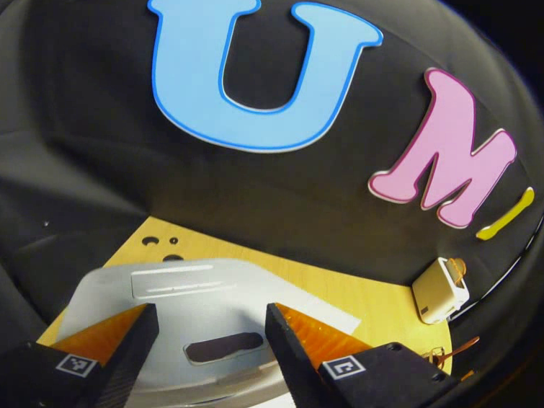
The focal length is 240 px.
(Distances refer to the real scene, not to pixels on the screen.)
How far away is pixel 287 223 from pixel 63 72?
59.2 centimetres

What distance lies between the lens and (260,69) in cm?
27.5

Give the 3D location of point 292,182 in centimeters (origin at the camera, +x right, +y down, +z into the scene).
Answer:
(3.7, -4.5, 41.5)

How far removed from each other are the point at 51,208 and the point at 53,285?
31.5cm

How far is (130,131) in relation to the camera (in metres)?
0.339

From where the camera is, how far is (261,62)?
26.7 centimetres

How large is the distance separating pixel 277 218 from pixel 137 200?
0.341m

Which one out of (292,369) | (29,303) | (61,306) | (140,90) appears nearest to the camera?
(292,369)

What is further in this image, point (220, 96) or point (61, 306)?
point (61, 306)

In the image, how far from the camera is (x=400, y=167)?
36.5cm

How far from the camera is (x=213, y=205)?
48.6 cm

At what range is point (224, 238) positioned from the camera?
1.971ft

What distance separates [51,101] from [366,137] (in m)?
0.603

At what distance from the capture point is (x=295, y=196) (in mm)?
441

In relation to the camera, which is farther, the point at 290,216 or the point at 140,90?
the point at 290,216

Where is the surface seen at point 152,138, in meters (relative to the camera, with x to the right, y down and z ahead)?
(-0.204, -0.137, 0.352)

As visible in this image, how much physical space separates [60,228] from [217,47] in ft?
2.116

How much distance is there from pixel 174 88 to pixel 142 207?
15.01 inches

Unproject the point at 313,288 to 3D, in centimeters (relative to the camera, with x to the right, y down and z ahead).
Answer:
(12.5, 25.8, 59.2)

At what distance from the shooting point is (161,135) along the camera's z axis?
0.348m

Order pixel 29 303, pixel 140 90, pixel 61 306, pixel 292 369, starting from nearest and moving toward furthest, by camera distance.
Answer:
pixel 292 369
pixel 140 90
pixel 29 303
pixel 61 306

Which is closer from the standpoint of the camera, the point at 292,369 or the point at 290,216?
the point at 292,369

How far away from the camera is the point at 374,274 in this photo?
0.648 m
